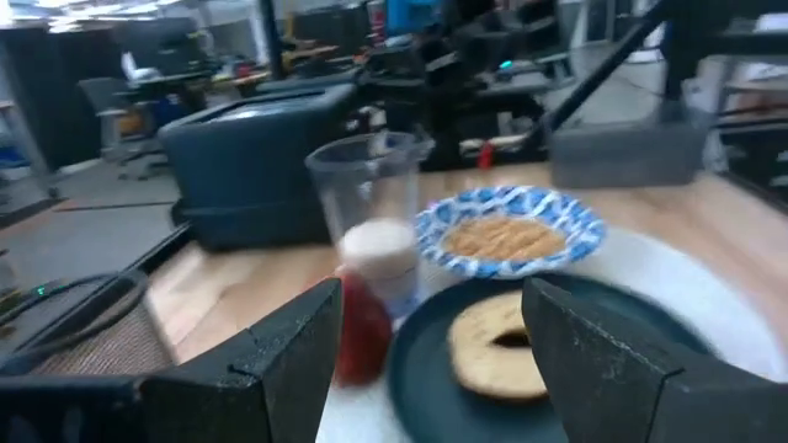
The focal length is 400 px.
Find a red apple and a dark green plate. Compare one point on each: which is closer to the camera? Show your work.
Red apple: pixel (365, 340), depth ≈ 27.8 cm
Dark green plate: pixel (445, 414), depth ≈ 23.9 cm
Depths: 23.9 < 27.8
Closer to the camera: dark green plate
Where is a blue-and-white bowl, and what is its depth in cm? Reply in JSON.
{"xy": [546, 204], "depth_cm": 44.8}
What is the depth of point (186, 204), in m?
0.496
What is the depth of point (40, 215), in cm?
361.5
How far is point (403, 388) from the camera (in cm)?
25.3
